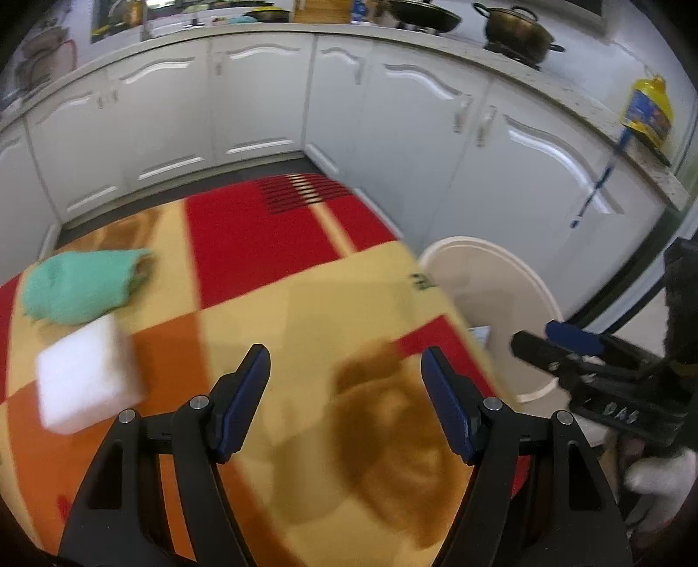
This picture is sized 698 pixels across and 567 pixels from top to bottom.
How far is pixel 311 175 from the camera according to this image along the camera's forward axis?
12.18 inches

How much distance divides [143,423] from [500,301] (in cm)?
51.2

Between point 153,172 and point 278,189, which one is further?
point 153,172

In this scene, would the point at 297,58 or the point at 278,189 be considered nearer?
the point at 278,189

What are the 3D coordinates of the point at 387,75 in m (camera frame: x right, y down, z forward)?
(0.129, -0.640, 0.626)

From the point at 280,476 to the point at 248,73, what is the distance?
1292mm

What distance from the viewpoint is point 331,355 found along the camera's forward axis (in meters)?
0.171

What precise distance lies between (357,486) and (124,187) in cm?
141.8

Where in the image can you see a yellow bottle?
(650, 109)

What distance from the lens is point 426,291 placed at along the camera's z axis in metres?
0.218

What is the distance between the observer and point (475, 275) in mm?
433

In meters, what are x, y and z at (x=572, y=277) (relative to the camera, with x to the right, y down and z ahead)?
(0.465, -0.017, 0.404)

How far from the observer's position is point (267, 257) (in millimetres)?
213

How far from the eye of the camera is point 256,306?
184mm

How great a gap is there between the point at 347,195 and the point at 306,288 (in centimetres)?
13.9

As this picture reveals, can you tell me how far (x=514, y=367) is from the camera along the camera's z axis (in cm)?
39.5

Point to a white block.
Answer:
(87,374)

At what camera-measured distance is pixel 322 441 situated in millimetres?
137

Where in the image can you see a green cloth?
(83, 287)
